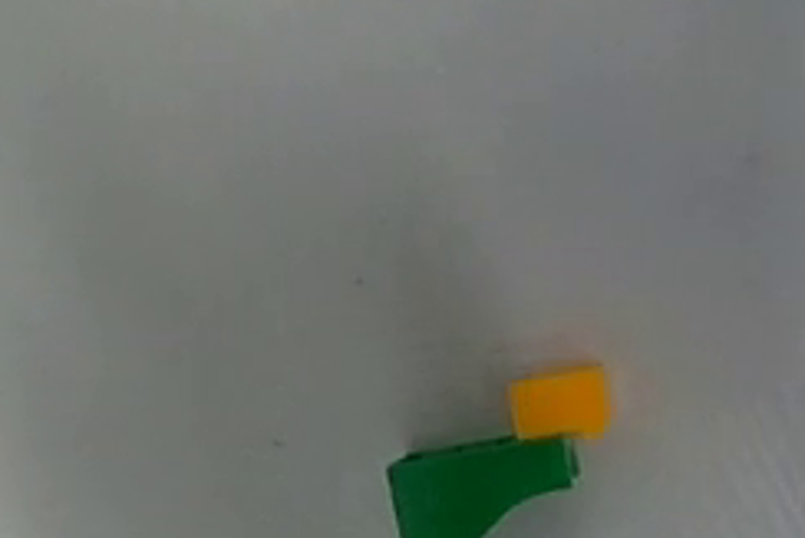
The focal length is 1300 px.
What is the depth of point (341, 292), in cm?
23.9
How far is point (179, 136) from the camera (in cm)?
23.8
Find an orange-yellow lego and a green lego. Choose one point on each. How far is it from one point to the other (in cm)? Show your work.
Orange-yellow lego: at (559, 394), depth ~ 22.3 cm
Green lego: at (470, 496), depth ~ 22.6 cm
Gap in the image plane ~ 2.4 cm
Depth gap = 22.6 - 22.3 = 0.3 cm
Distance = sqrt(gap in the image plane**2 + depth gap**2) = sqrt(2.4**2 + 0.3**2) = 2.4 cm
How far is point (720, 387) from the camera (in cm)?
23.4
